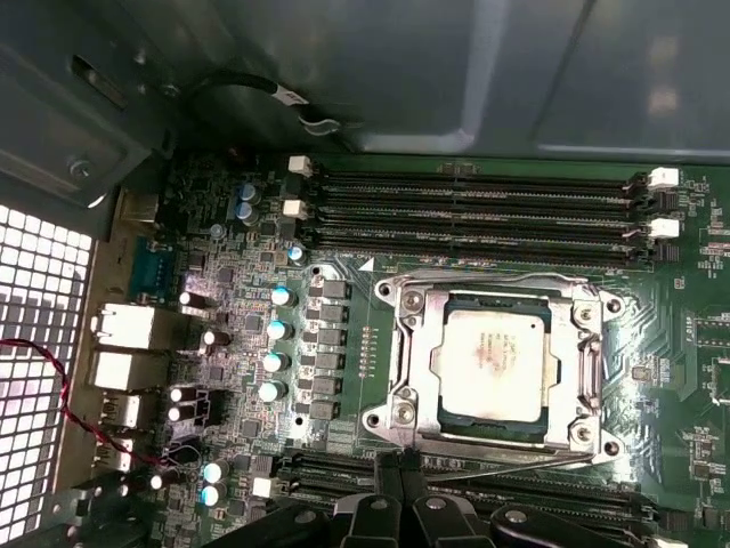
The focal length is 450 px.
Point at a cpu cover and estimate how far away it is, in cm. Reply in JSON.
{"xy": [419, 368], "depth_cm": 18.5}
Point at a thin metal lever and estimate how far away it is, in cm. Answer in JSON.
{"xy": [532, 465], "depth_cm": 17.8}
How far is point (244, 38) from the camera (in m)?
0.146
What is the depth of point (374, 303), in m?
0.199
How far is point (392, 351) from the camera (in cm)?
19.0
